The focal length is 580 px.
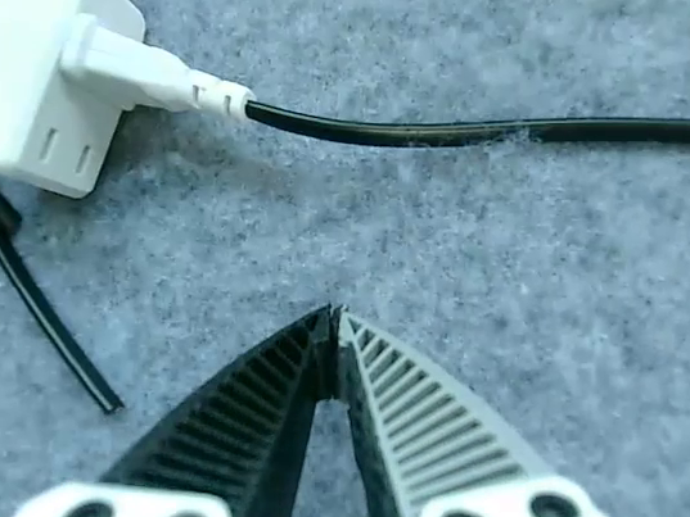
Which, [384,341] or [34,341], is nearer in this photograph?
[384,341]

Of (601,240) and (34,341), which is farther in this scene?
(34,341)

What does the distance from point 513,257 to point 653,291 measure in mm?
29

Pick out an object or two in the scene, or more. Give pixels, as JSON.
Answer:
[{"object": "black cord", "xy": [490, 135]}]

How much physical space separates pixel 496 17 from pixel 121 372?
0.390 ft

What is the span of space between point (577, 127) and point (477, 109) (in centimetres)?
2.1

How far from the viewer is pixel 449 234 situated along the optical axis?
4.99 inches

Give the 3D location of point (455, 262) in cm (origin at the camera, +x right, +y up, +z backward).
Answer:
(2.4, -0.1, -12.6)

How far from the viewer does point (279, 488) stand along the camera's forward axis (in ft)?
0.31

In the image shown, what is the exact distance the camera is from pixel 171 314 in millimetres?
139

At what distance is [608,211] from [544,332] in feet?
0.10

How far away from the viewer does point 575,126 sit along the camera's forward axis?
0.399 ft

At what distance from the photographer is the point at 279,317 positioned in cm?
13.4

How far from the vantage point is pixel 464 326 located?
0.13 m

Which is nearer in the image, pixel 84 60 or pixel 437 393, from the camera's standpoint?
pixel 437 393

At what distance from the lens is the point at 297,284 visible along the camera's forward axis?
133 millimetres

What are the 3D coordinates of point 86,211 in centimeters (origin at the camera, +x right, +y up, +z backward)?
(-6.3, 1.2, -14.4)

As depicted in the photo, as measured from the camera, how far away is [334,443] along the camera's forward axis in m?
0.13
